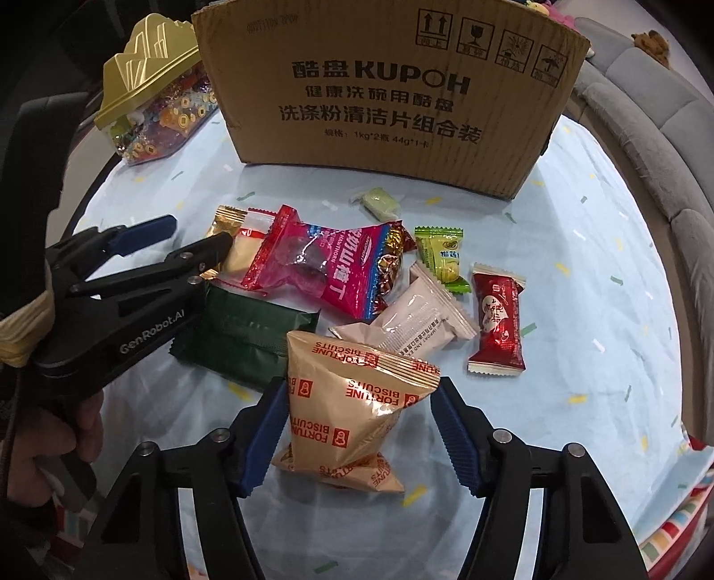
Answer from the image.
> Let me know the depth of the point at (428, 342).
Estimated at 12.4 cm.
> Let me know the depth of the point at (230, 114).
Estimated at 14.9 cm.
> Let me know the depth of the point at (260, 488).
Estimated at 11.9 cm.
